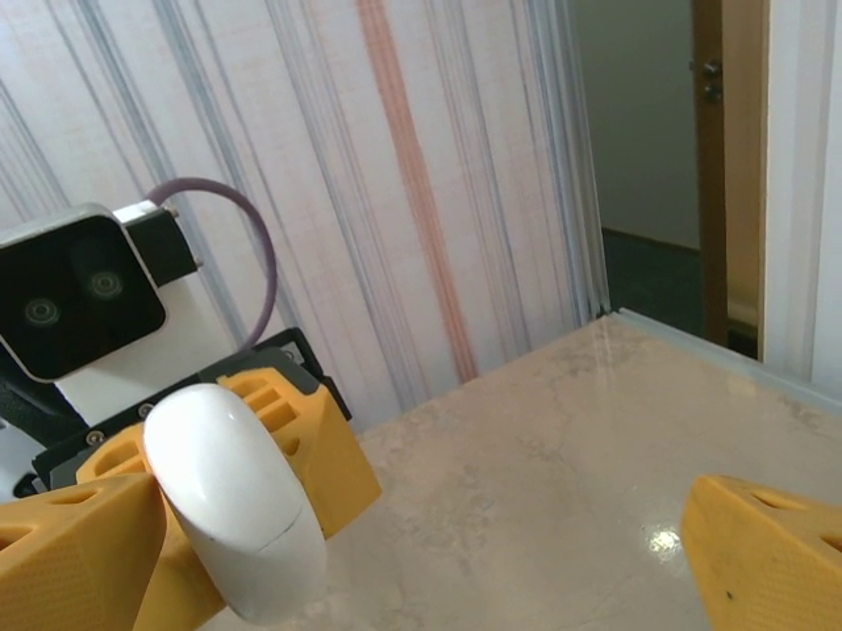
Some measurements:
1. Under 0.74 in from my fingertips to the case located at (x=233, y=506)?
No
